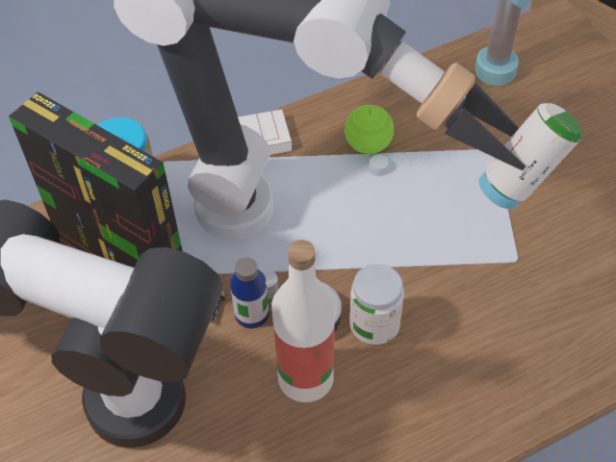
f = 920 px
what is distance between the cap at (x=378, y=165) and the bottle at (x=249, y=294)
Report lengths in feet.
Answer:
1.1 ft
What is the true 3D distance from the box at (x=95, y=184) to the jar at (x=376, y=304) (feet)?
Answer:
1.3 ft
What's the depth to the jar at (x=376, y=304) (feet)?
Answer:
3.9 ft
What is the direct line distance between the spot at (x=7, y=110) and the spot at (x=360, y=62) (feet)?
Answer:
5.8 ft
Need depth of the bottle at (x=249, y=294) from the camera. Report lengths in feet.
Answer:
4.0 ft
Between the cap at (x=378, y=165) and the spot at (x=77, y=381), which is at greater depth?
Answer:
the cap at (x=378, y=165)
